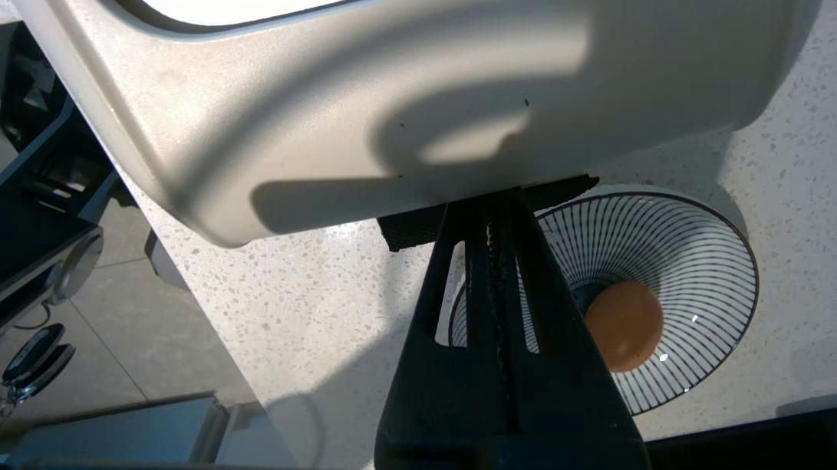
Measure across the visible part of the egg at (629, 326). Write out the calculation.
True span ≈ 4.4 cm
Edge pixels: (609, 287), (646, 359)
Apparent span = √((646 − 609)² + (359 − 287)²) = 81 px
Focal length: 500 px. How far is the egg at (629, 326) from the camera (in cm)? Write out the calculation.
Depth = focal length × true span / apparent span = 500 × 4.4 / 81 = 27.2 cm
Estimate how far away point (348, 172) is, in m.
0.09
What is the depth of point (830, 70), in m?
0.25
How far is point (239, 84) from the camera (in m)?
0.08
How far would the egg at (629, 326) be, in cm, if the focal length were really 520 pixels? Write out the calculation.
Depth = focal length × true span / apparent span = 520 × 4.4 / 81 = 28.2 cm
